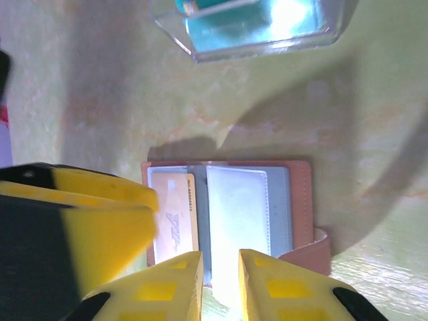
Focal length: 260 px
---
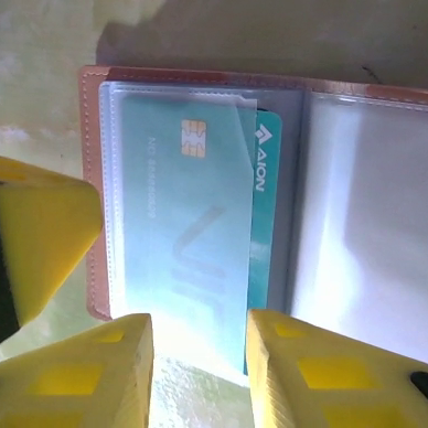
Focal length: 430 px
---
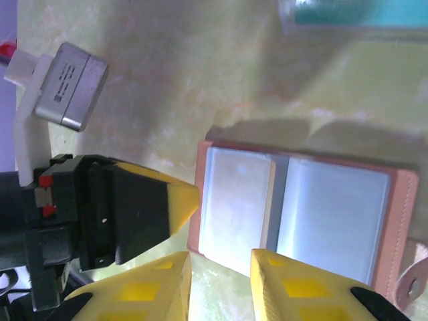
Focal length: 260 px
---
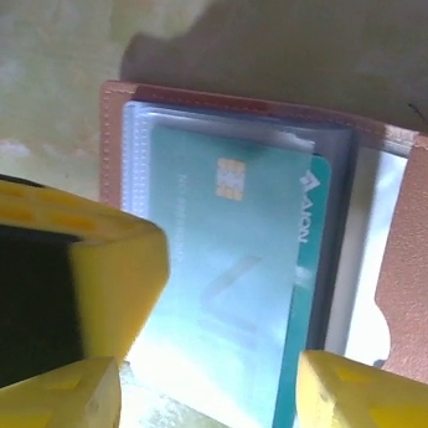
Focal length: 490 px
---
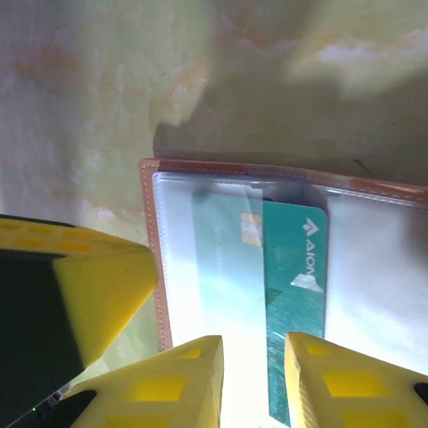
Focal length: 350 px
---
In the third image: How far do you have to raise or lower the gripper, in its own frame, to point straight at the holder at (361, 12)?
Up 88 mm
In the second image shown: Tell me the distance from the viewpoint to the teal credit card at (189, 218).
137 mm
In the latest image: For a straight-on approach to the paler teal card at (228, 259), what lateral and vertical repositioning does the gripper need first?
Left 9 mm, then up 4 mm
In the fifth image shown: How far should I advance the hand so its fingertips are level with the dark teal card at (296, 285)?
24 mm
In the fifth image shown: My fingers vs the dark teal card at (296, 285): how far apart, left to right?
Right 14 mm
